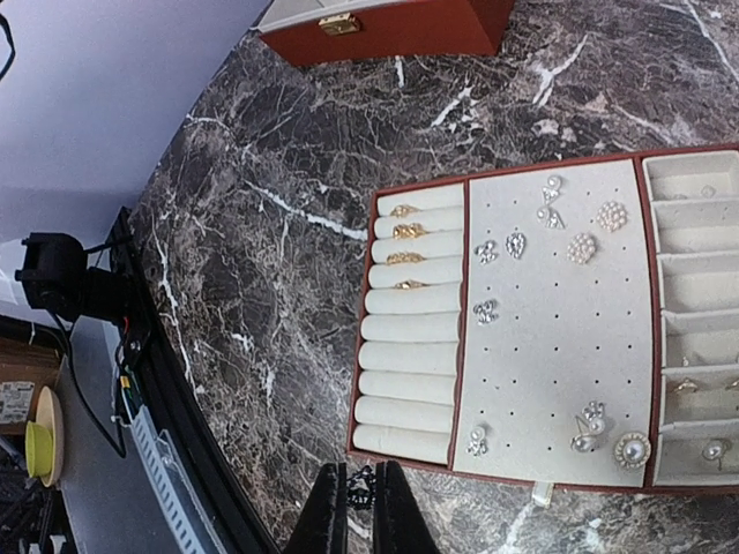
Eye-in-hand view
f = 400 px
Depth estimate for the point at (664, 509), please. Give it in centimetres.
12.1 cm or so.
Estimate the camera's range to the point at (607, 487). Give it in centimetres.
It's about 12.5 cm away.
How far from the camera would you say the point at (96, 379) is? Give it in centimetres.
Estimated at 48.1 cm.
